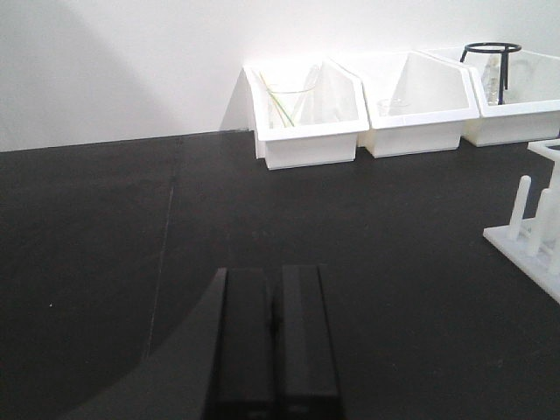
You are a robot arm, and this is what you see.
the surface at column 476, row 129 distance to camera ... 645mm
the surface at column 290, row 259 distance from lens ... 428mm
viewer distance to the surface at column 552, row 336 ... 320mm
